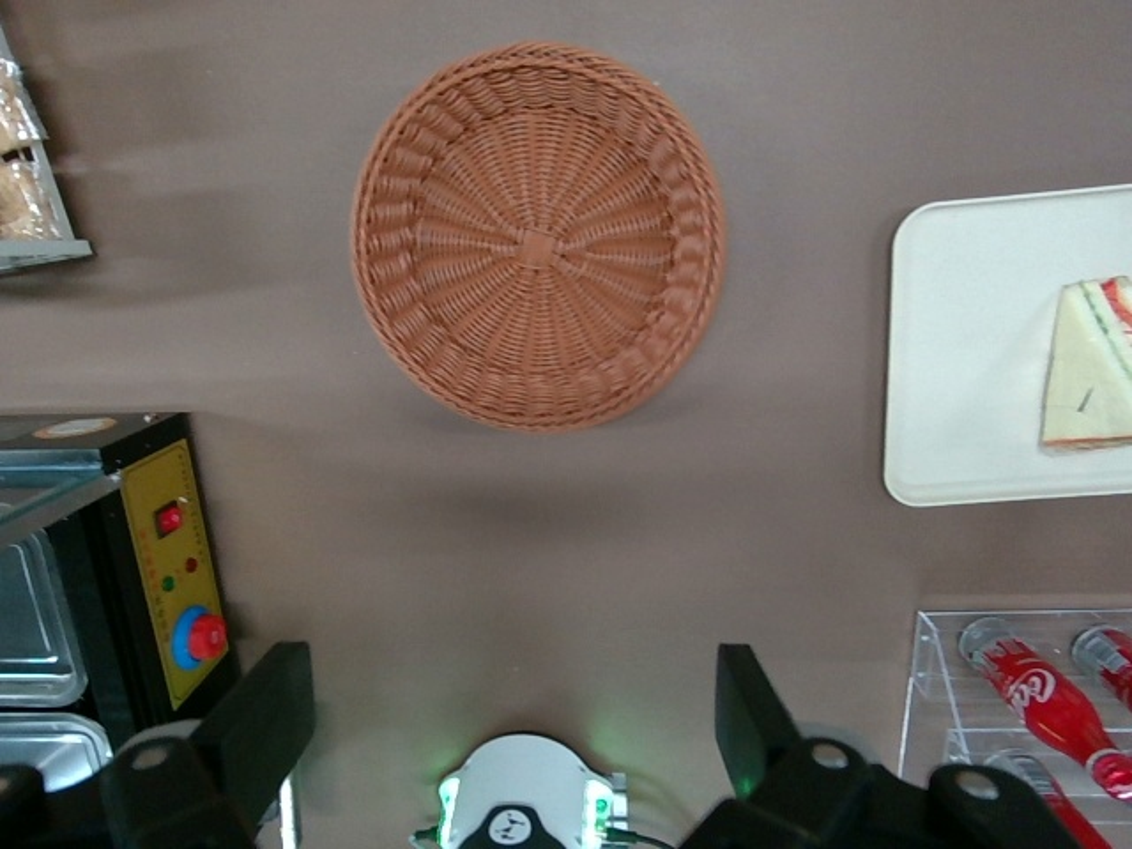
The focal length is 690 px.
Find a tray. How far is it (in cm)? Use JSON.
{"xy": [980, 266], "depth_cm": 57.3}
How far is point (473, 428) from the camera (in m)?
0.64
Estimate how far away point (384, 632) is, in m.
0.71
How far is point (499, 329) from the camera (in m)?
0.60
